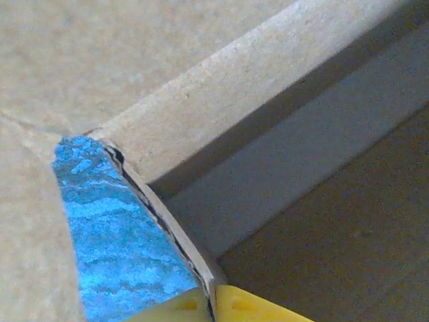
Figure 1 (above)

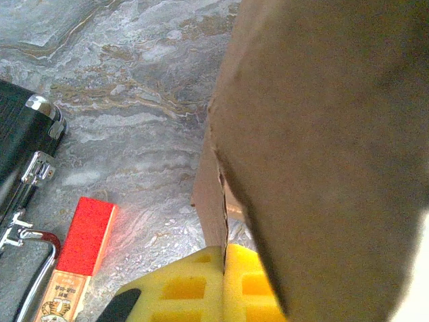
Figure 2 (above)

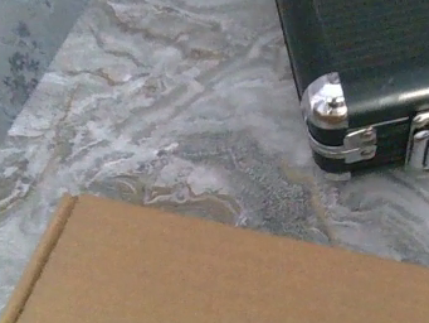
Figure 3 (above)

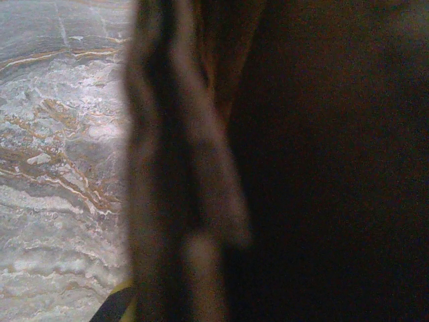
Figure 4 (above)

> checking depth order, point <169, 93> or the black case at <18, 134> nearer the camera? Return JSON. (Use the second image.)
{"result": "black case at <18, 134>"}
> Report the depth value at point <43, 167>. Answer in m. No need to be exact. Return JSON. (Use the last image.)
{"result_m": 0.22}
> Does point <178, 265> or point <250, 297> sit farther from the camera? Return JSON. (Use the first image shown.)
{"result": "point <178, 265>"}
